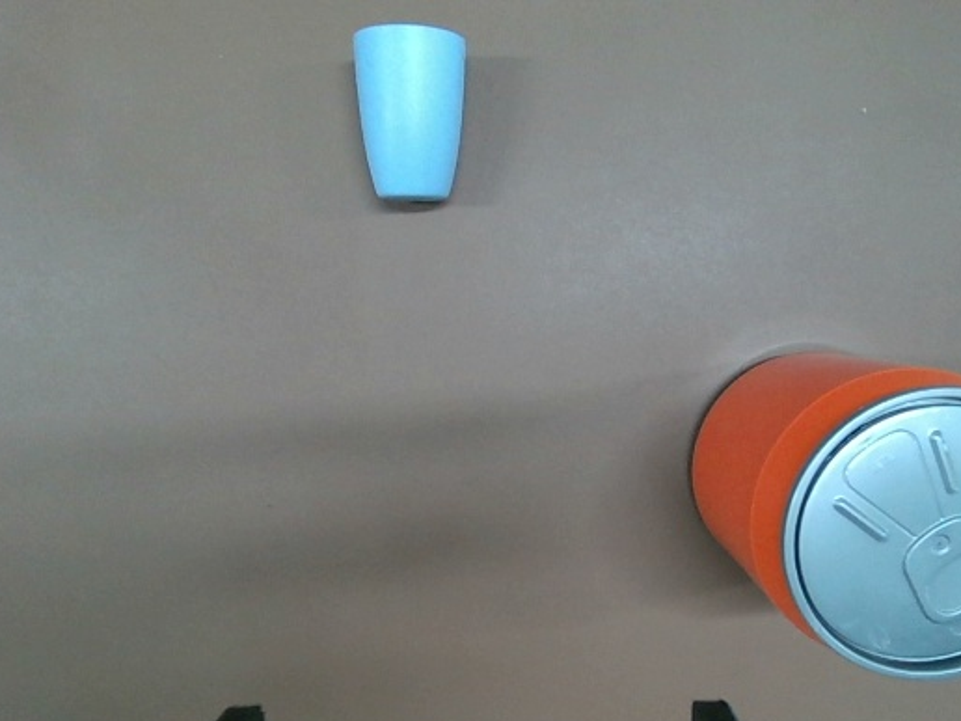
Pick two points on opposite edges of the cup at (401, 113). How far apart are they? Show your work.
Actual span ≈ 7.0 cm
Opposite edges: (360, 113), (460, 113)
Span in the image = 460 - 360 = 100 px
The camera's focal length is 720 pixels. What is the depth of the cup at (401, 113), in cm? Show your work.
Depth = focal length * actual span / span in the image = 720 * 7.0 / 100 = 50.4 cm
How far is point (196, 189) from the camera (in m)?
0.56
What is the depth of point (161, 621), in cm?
62.2
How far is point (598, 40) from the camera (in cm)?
53.3
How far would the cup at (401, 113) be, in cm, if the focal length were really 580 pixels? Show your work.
Depth = focal length * actual span / span in the image = 580 * 7.0 / 100 = 40.6 cm
